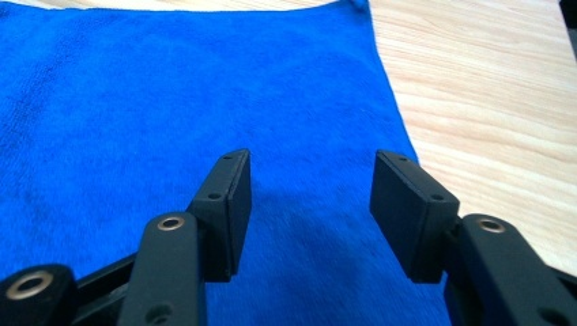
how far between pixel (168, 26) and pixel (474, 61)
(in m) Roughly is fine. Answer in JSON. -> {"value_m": 0.24}
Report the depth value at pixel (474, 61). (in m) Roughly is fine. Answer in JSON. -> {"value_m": 0.23}
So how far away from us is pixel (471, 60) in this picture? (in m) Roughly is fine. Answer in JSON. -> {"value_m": 0.23}
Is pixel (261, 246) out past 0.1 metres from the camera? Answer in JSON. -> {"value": true}
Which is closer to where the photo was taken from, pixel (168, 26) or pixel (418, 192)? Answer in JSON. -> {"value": "pixel (418, 192)"}
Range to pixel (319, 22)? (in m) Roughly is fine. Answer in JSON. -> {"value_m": 0.24}
